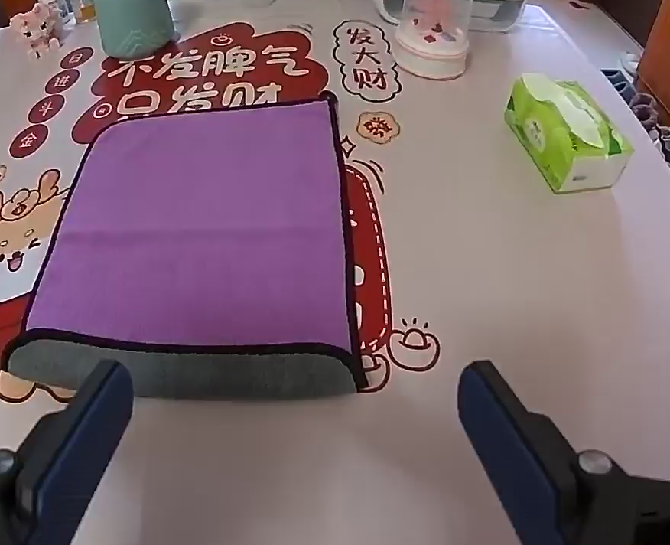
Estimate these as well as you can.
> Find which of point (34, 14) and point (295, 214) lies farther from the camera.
Point (34, 14) is the farther one.
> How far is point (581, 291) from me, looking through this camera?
The camera is 40.6 centimeters from point (581, 291).
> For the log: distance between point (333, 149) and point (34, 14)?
I'd say 56.7 centimeters.
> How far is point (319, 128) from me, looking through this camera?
Maybe 50.3 centimeters.
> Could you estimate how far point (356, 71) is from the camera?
Close to 58.1 centimeters.
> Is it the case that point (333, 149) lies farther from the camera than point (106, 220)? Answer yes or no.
yes
